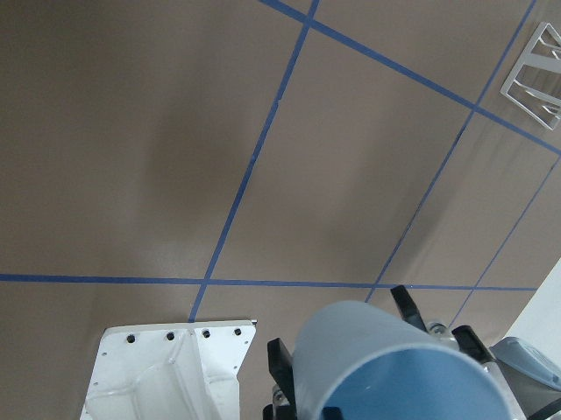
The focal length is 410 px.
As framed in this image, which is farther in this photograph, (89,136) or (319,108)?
(319,108)

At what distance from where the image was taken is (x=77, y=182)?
1.518ft

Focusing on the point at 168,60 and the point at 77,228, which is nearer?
the point at 168,60

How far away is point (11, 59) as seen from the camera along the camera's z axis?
379 mm

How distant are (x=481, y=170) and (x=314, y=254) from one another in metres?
0.404

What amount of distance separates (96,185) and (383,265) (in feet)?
1.875

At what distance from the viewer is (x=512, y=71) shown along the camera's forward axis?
2.383 feet

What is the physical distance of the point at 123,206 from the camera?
503mm

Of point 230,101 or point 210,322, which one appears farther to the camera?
point 210,322

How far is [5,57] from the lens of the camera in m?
0.377

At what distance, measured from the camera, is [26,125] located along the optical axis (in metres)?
0.412

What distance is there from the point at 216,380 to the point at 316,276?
0.858ft

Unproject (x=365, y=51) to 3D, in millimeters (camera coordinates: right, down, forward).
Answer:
(116, -222, 561)

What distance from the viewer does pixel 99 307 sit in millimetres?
557

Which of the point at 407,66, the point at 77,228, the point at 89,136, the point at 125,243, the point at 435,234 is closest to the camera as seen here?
the point at 89,136

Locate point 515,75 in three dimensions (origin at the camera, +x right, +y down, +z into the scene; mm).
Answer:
(422, -246, 730)

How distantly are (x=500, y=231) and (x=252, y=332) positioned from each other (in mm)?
675

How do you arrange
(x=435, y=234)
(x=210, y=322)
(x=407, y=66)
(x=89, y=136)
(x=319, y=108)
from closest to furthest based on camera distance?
(x=89, y=136)
(x=319, y=108)
(x=407, y=66)
(x=210, y=322)
(x=435, y=234)

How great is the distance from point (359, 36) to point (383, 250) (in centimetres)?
42.0

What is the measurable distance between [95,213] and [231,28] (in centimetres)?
26.9

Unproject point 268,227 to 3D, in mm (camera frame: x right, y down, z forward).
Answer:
(-19, 23, 634)

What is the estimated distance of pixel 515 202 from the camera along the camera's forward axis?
970 millimetres

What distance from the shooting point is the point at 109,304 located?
56.2cm
